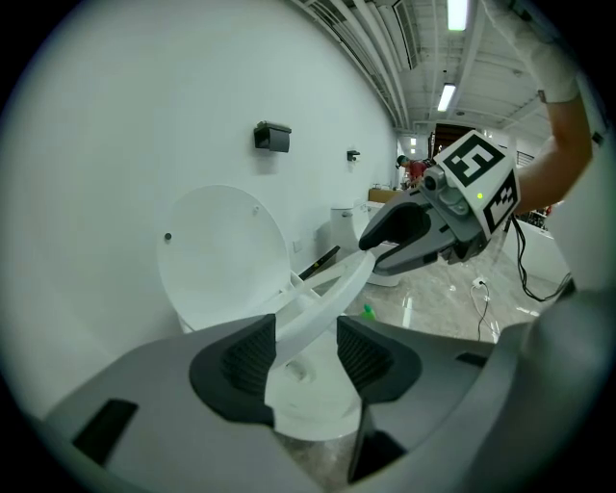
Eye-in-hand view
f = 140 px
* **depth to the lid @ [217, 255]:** 359 millimetres.
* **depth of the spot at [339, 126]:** 1175 millimetres.
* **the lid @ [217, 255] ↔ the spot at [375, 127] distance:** 3078 millimetres.
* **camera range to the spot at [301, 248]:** 1155 millimetres.
